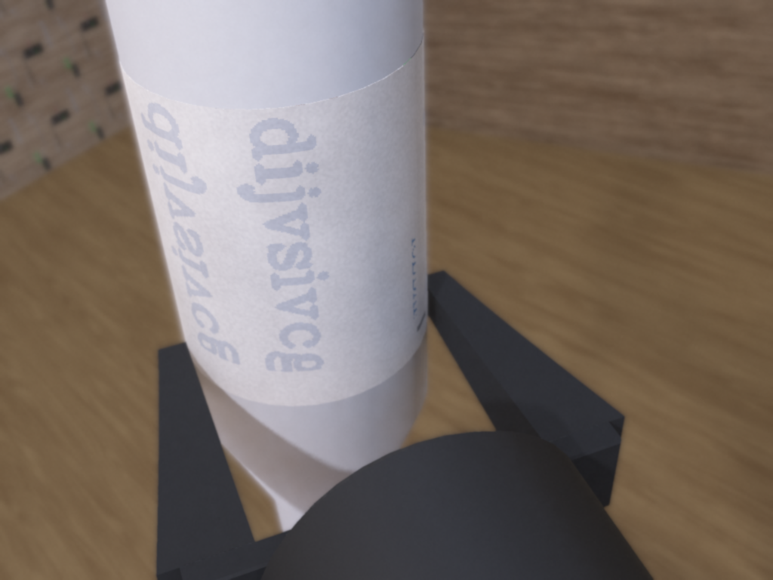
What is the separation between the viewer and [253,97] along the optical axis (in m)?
0.165

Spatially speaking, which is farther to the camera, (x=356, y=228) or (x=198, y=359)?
(x=198, y=359)

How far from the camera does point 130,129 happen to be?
3.251 m

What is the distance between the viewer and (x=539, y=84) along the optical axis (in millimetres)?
2488

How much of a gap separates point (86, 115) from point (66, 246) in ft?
2.303

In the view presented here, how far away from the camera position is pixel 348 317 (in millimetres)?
201

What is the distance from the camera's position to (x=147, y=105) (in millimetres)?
176

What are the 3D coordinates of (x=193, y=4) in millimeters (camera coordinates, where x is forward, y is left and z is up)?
(155, 31, 46)

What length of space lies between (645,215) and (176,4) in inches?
84.06

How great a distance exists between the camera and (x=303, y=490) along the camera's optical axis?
0.241 meters

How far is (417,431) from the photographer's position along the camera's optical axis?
1.741m

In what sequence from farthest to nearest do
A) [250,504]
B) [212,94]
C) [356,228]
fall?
[250,504] > [356,228] > [212,94]

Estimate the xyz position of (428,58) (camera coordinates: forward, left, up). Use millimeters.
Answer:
(2668, -117, 648)

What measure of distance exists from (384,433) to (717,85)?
2.161 m

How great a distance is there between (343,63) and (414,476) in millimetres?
72

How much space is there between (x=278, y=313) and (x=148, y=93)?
2.01 inches

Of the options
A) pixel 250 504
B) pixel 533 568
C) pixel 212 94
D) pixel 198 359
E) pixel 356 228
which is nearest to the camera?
pixel 533 568

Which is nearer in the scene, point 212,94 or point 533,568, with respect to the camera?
point 533,568

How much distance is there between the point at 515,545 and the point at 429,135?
104.88 inches

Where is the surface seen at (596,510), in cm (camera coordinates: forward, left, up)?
(16.3, -3.6, -3.8)

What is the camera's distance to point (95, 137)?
3.188 m

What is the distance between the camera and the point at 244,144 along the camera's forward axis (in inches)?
6.72

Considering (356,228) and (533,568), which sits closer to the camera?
(533,568)
